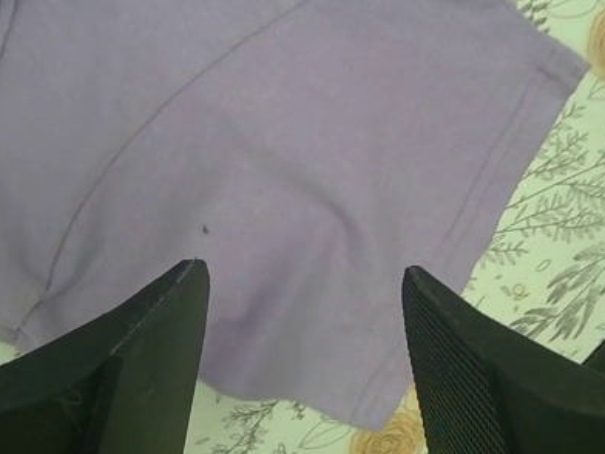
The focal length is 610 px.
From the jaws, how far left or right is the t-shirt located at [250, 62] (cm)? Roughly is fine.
2 cm left
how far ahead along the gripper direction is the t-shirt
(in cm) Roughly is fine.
roughly 10 cm
